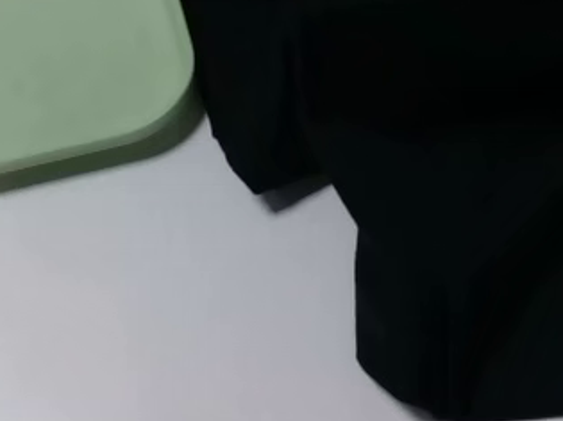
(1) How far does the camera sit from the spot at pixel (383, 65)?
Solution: Around 38.6 centimetres
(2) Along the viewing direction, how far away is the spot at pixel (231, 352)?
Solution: Around 37.4 centimetres
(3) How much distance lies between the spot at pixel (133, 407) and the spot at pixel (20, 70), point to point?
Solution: Around 14.5 centimetres
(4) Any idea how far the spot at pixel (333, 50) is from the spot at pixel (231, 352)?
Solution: Around 11.1 centimetres
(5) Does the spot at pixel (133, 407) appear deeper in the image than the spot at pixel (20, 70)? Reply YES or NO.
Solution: NO
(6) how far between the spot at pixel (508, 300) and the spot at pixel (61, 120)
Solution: Around 17.9 centimetres
